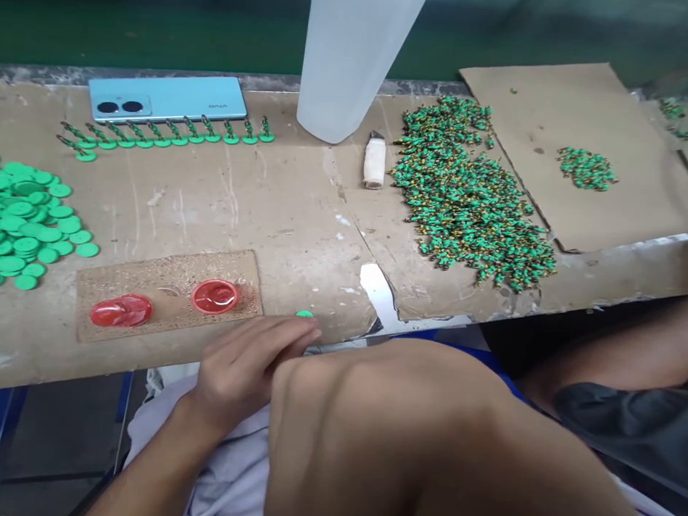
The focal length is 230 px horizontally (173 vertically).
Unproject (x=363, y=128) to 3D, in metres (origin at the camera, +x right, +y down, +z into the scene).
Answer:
(0.022, -0.221, 0.305)

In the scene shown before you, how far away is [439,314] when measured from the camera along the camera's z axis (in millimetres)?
269

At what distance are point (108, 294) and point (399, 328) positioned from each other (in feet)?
0.944

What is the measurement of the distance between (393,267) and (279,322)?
0.154m

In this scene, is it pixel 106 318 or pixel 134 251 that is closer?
pixel 106 318

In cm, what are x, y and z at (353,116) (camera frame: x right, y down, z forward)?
(0.9, -20.0, 25.2)

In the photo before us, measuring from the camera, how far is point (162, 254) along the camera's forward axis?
195 millimetres

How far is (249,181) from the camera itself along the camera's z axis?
24.1 cm

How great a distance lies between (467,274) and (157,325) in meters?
0.333

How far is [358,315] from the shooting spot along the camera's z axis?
9.49 inches

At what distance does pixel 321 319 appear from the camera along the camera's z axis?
0.749ft

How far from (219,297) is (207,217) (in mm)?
111

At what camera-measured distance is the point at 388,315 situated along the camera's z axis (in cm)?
25.1

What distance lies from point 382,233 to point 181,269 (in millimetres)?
221

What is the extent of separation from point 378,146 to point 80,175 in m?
0.331

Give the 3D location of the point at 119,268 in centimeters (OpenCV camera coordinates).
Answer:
(-21.1, 1.3, 17.7)

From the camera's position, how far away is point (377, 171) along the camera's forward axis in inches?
10.93

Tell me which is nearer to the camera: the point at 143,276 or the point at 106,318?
the point at 106,318

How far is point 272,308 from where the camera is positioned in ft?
0.708

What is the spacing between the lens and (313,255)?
0.797 ft

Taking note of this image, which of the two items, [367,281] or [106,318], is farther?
[367,281]
